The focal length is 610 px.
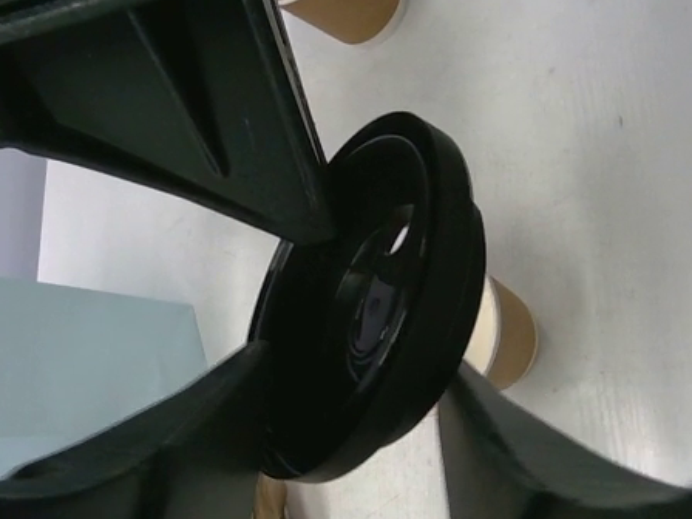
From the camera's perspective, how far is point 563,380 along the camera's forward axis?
33.5cm

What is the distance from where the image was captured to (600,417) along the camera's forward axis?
31.9 centimetres

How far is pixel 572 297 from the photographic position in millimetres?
341

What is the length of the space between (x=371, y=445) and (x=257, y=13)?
89 mm

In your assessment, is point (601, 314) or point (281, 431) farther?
point (601, 314)

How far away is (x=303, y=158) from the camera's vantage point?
15.4 cm

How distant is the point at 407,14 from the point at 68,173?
45.3cm

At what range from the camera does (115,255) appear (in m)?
0.626

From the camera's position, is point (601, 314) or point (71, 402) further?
point (71, 402)

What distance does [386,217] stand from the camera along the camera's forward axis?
0.567 feet

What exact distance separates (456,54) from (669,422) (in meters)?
0.270

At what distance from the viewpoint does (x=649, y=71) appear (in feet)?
1.114

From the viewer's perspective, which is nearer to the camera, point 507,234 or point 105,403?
point 507,234

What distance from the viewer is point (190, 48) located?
13.3 cm

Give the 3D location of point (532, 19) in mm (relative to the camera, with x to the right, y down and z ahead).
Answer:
(120, -154, 390)

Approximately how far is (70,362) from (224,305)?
0.438ft

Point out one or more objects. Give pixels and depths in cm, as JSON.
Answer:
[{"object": "brown cup", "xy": [504, 334], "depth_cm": 28.2}]

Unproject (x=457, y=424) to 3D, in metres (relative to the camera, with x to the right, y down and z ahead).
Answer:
(0.021, 0.030, 0.110)
